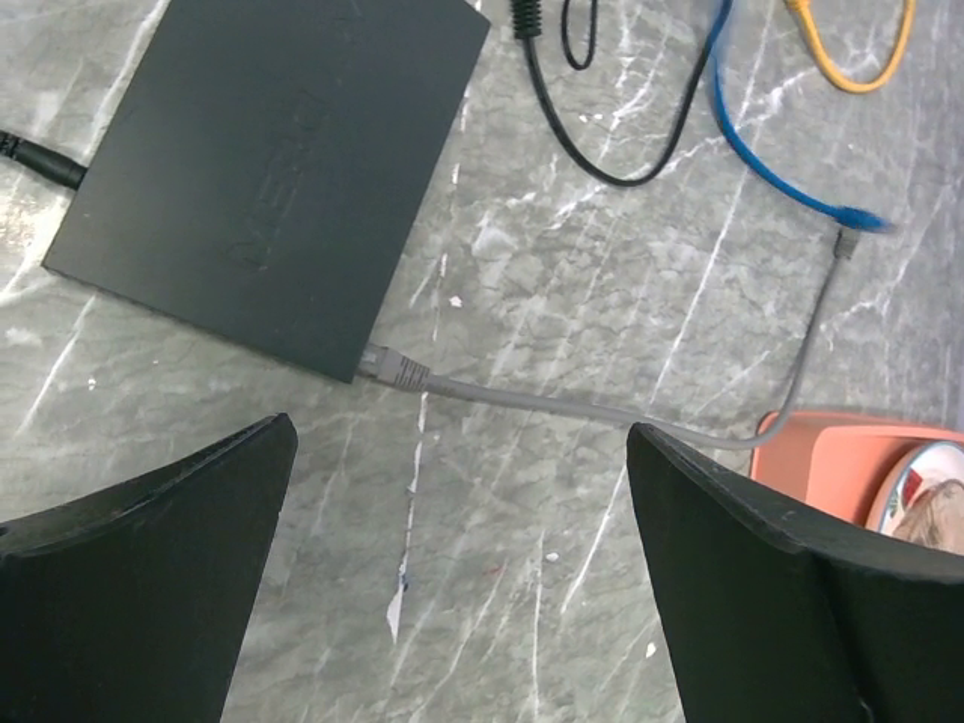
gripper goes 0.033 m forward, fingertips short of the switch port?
yes
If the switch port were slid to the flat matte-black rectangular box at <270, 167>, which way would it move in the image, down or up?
up
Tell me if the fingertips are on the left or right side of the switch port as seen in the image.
right
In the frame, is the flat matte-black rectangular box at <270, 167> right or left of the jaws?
left
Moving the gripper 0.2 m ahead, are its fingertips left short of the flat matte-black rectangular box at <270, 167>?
no
